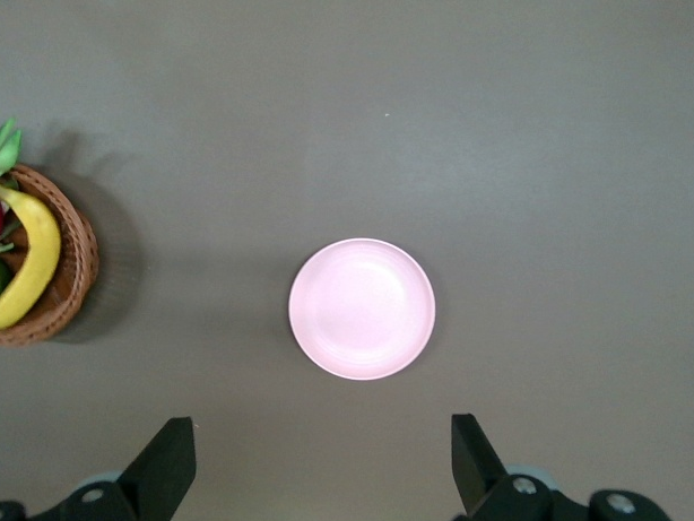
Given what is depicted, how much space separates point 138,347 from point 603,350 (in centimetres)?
66.3

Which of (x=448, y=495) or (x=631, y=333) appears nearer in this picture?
(x=631, y=333)

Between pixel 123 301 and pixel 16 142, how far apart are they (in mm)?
239

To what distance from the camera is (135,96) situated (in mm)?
598

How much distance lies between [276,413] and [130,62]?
529mm

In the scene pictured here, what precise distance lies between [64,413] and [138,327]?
0.18m

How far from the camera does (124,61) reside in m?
0.59

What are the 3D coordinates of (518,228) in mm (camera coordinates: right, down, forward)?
(231, -43, 588)

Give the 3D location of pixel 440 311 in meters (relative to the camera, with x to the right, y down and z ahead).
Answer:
(0.130, 0.071, 0.606)

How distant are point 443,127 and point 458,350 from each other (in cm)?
30.7

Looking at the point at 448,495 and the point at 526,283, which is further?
the point at 448,495

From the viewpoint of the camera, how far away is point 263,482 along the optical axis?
0.65 m

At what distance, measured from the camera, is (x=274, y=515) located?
0.66 metres

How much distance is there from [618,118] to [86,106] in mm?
716

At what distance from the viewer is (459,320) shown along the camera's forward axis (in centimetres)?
60.6

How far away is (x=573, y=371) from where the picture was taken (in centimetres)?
60.5

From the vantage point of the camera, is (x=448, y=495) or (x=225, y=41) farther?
(x=448, y=495)

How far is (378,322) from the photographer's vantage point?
0.61 meters

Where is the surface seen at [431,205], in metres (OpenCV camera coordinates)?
(0.114, -0.075, 0.591)

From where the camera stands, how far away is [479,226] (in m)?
0.59

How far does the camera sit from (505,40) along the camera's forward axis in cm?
56.1
